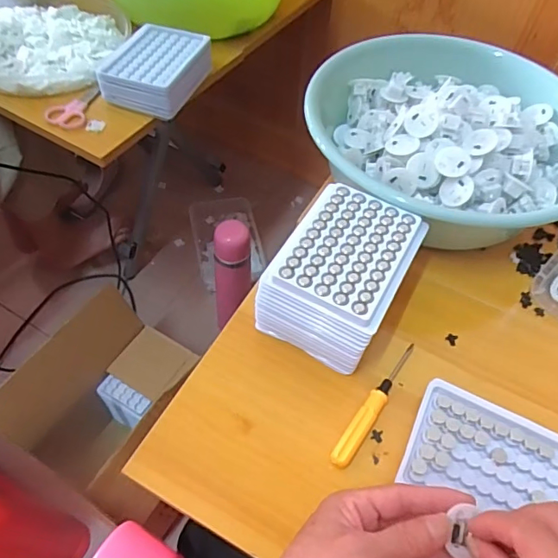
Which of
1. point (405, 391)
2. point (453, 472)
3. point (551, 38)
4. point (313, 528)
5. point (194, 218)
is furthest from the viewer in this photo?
point (194, 218)

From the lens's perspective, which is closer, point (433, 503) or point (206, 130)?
point (433, 503)

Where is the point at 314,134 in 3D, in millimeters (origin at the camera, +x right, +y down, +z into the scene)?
(34, -137, 464)

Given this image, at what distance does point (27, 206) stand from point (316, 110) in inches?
21.33

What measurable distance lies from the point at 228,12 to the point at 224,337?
1.457ft

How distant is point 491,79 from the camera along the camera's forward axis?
536 millimetres

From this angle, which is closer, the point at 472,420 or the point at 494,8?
the point at 472,420

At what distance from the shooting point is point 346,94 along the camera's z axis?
1.794 feet

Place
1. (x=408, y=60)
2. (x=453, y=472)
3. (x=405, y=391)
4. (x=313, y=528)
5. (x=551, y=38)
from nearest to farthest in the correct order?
(x=313, y=528) < (x=453, y=472) < (x=405, y=391) < (x=408, y=60) < (x=551, y=38)

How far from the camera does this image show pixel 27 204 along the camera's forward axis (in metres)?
0.783

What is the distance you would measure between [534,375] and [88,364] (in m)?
0.599

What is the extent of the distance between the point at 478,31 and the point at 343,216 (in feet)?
1.725

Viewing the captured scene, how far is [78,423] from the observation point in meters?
0.741

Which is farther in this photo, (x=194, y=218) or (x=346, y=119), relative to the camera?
(x=194, y=218)

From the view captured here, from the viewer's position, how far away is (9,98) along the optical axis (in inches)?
23.02

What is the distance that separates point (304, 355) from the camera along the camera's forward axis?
43.7cm

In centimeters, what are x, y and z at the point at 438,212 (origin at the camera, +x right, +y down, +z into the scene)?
(14.6, -6.1, 44.8)

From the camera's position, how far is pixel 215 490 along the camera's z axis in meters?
0.365

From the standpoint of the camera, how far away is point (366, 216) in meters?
0.412

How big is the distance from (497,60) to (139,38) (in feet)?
1.364

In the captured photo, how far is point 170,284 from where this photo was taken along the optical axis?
3.362 feet

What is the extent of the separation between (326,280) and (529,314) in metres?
0.227

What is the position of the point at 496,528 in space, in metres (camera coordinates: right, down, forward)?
(0.122, 0.140, 0.274)
